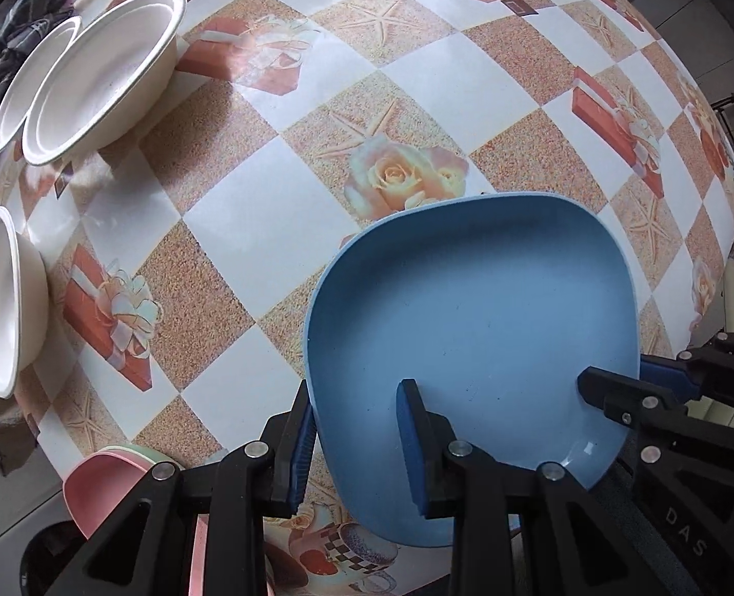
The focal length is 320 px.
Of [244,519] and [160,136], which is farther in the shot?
[160,136]

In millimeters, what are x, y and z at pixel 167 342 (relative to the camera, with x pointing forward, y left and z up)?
(135, 100, -21)

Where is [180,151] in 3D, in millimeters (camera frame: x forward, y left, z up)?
(131, 96, 78)

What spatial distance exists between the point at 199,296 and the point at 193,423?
66 mm

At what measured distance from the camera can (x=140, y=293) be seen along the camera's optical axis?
5.26 inches

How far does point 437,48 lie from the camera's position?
5.13 inches

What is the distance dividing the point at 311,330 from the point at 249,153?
9.1cm

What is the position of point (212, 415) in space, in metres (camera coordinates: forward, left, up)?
(0.136, 0.077, -0.059)

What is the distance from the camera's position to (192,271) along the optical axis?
0.133 meters

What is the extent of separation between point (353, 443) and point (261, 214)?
106 mm

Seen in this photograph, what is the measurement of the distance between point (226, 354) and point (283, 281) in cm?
4.4

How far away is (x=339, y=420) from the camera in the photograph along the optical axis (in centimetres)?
11.6

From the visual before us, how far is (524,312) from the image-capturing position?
5.02 inches

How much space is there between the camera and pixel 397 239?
0.376 feet

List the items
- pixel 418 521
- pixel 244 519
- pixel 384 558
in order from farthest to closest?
pixel 384 558
pixel 418 521
pixel 244 519

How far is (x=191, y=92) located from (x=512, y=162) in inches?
6.95

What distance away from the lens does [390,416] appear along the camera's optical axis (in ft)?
0.411

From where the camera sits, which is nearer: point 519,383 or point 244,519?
point 244,519

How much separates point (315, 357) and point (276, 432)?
0.033m

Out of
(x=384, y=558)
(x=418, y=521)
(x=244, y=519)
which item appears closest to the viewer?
(x=244, y=519)

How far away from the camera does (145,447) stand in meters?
0.133

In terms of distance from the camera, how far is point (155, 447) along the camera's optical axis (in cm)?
13.7
